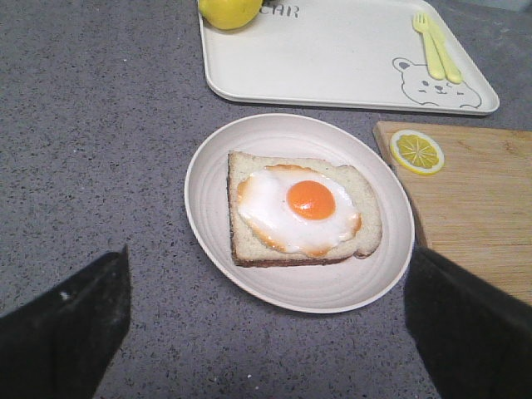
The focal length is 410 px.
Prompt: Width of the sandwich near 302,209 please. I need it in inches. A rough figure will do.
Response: 5 in.

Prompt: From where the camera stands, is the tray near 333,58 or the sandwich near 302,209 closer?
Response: The sandwich.

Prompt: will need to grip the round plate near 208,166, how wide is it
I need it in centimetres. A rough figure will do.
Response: 20 cm.

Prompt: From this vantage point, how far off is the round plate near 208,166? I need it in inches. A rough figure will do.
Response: 14 in.

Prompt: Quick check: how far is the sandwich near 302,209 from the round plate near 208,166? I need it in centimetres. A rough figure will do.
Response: 9 cm.

